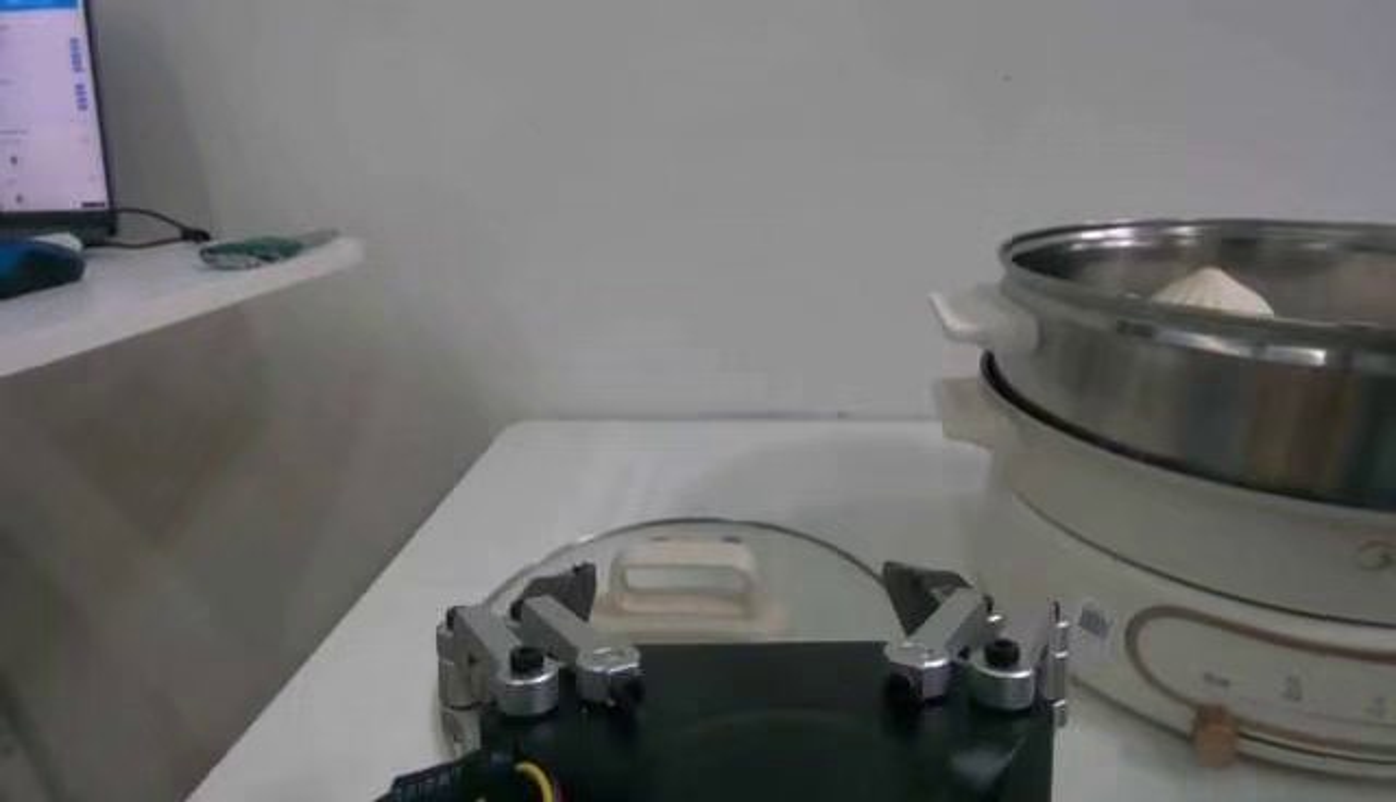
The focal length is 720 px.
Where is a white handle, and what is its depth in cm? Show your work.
Position in the image: (987, 321)
Opposite edges: (939, 319), (1035, 319)
Apparent span = 1035 - 939 = 96 px
Physical span ~ 4.8 cm
Distance from the camera = focal length * physical span / apparent span = 720 * 4.8 / 96 = 36.0 cm
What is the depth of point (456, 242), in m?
0.733
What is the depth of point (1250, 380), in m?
0.282
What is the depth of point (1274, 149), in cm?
63.0
